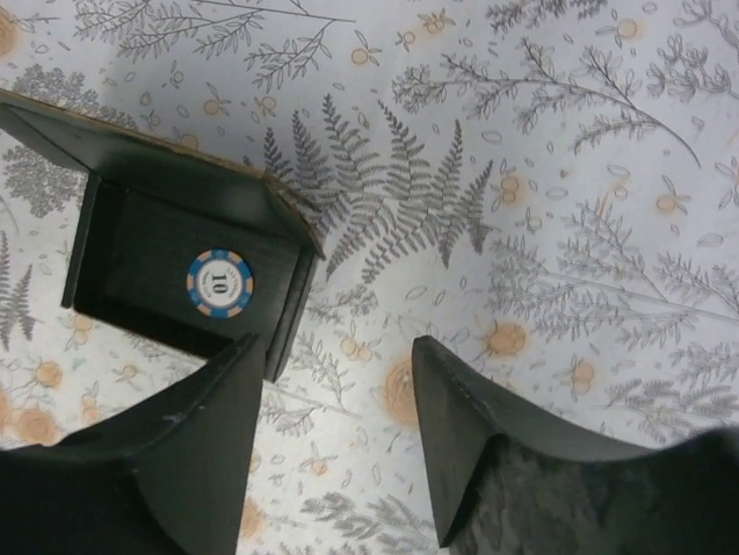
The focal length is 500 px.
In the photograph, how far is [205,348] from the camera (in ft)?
0.915

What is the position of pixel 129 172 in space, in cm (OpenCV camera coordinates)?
(-11.2, -4.9, 22.8)

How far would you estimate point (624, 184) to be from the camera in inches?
10.48

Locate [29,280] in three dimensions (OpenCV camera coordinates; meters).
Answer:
(-0.216, 0.002, 0.305)

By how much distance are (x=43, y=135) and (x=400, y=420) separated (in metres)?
0.232

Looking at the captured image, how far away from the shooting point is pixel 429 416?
0.114 m

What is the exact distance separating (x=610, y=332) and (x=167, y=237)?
254mm

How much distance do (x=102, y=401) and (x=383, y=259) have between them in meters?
0.201

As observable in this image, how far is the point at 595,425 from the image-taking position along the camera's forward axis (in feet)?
0.920

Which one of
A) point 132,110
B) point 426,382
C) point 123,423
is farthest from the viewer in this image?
point 132,110

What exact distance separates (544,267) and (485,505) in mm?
220

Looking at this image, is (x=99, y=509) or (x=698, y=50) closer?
(x=99, y=509)

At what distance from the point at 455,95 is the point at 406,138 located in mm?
33

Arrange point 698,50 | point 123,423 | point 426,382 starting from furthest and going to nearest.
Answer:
point 698,50 → point 426,382 → point 123,423

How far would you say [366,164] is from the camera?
277mm

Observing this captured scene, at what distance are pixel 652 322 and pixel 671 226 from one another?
0.165 ft

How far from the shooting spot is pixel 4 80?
292 mm

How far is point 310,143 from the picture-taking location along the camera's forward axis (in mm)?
279

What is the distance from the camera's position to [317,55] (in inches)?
10.77

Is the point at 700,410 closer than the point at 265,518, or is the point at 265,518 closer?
the point at 700,410

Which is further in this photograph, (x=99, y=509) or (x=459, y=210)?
(x=459, y=210)

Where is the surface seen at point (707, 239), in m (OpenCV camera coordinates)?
(0.172, -0.019, 0.265)

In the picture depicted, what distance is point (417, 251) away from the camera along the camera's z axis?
280 mm
